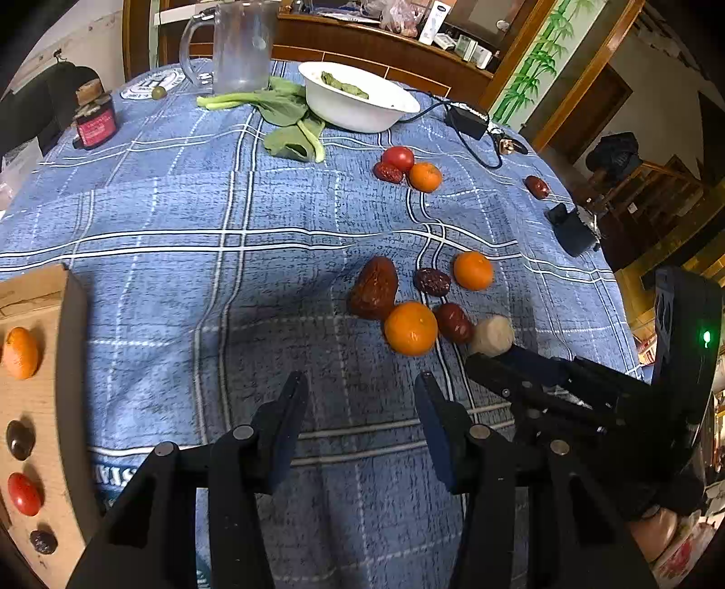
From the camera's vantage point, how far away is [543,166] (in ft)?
1.40

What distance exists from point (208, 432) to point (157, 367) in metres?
0.04

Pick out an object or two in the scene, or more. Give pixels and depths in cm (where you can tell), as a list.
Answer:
- white bowl (363, 102): 22.1 cm
- small jar (95, 123)
- black adapter (467, 120): 36.3 cm
- tomato (398, 159): 24.8 cm
- big wrinkled brown fruit (374, 288): 16.6 cm
- clear pitcher (240, 45)

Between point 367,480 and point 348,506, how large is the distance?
1.9 cm

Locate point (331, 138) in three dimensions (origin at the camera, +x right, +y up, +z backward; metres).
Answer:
(-0.033, 0.180, -0.262)

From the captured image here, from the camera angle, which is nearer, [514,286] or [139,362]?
[139,362]

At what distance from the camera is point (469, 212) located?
0.834 feet

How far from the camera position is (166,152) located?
198 mm

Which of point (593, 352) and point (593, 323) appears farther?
point (593, 323)

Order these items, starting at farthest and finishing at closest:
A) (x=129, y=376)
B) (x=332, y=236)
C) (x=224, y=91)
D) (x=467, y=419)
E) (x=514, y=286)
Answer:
(x=224, y=91) → (x=514, y=286) → (x=332, y=236) → (x=129, y=376) → (x=467, y=419)

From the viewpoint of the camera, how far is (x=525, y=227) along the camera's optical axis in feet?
0.98

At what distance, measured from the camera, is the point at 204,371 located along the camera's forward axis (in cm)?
13.5

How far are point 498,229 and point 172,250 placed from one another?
28.8cm

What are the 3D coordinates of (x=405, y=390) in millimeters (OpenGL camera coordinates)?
(28, -53, -166)

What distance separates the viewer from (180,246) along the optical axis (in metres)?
0.16

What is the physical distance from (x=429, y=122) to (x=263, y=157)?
0.29 metres

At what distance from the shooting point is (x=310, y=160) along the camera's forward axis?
9.22 inches

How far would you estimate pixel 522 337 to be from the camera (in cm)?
21.1
